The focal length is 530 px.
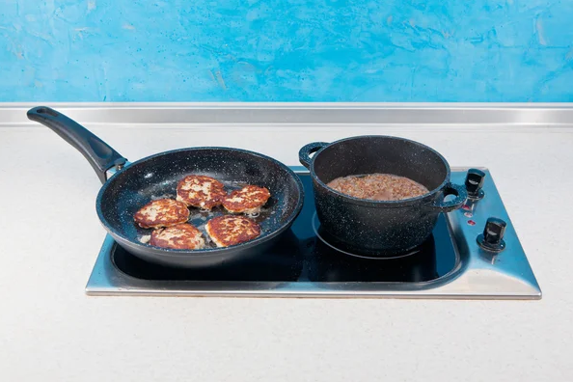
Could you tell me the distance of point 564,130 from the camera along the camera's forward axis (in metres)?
1.37

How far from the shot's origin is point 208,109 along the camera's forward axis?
1.40 metres

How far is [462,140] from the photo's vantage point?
135cm

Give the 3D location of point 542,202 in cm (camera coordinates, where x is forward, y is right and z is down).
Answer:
(108, 52, 2)

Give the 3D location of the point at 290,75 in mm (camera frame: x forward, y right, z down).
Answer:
(1371, 11, -296)

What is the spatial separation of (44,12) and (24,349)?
88 centimetres

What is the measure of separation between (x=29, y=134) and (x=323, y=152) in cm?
85

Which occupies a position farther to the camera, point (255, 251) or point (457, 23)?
point (457, 23)

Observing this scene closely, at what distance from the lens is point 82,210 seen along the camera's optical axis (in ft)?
3.50

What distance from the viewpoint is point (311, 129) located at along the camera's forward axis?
140cm

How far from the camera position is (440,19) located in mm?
1282

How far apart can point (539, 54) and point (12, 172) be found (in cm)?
129

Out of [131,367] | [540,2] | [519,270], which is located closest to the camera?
[131,367]

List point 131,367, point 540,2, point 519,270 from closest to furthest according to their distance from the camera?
1. point 131,367
2. point 519,270
3. point 540,2

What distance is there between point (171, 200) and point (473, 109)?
0.82 m

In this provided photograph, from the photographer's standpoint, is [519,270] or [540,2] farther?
[540,2]

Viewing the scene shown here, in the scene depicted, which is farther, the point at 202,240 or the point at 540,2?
the point at 540,2

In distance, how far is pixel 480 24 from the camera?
1.29 metres

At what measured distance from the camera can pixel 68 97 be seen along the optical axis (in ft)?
4.63

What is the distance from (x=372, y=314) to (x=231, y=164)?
488 mm

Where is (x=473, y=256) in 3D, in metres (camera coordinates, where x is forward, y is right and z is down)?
(0.91, 0.32, 0.11)

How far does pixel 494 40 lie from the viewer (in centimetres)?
130

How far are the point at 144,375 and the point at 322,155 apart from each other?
1.57 feet
